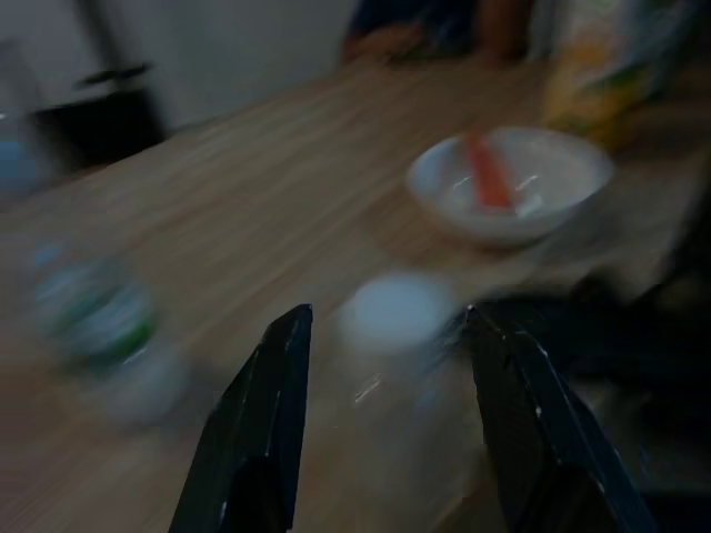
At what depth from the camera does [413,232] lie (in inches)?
16.70

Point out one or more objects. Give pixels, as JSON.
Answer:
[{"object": "white cap", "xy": [394, 314]}]

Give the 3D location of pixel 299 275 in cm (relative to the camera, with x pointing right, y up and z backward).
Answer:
(-5.2, -0.7, -39.2)

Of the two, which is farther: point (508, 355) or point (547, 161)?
point (547, 161)

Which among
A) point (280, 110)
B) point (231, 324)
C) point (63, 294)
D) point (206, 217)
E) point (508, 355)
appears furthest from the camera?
point (280, 110)

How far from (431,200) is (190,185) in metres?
0.342

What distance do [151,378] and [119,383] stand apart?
0.74 inches

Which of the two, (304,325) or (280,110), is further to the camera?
(280,110)

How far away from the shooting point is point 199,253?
442 mm

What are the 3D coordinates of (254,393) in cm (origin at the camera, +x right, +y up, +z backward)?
(-1.7, -2.1, -7.3)

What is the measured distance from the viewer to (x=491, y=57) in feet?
2.818

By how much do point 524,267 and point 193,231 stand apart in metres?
0.340

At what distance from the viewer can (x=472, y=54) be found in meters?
0.911

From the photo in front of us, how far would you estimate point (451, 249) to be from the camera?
1.304 ft

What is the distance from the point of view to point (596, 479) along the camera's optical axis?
0.203 ft

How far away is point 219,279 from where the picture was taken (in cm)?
40.3

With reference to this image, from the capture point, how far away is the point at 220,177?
58.1cm

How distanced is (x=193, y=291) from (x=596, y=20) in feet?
1.529
